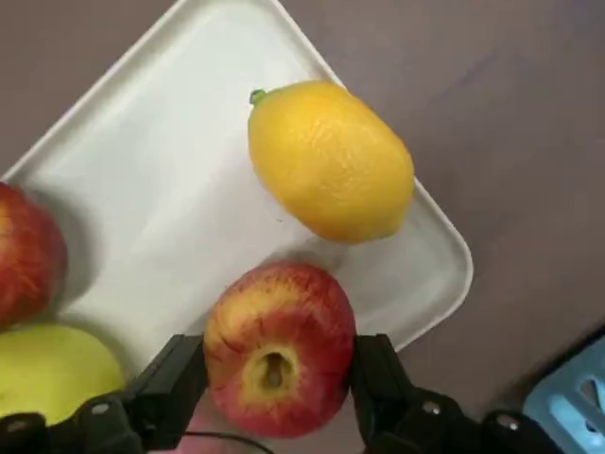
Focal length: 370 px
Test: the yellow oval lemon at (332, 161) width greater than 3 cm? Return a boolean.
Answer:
true
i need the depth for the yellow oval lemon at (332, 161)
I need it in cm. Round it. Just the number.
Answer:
15
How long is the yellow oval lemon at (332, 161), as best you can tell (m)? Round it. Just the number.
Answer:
0.09
